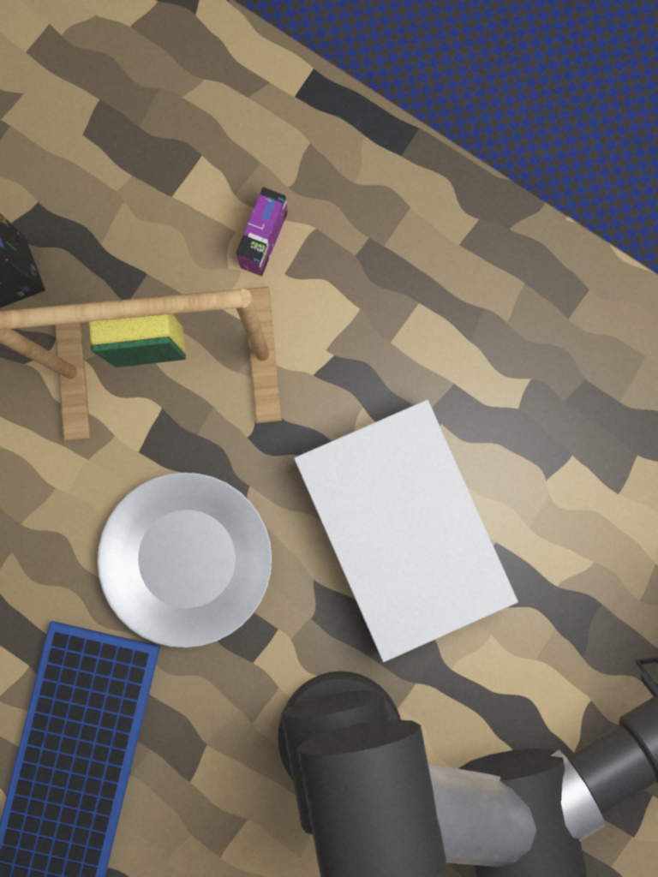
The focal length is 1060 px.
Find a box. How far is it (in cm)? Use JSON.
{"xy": [405, 530], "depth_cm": 116.0}
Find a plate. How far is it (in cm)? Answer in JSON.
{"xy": [184, 559], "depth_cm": 123.7}
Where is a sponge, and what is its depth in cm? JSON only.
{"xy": [138, 340], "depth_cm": 92.1}
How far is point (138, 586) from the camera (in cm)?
123.2
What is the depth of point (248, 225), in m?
1.193
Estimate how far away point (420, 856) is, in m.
0.872
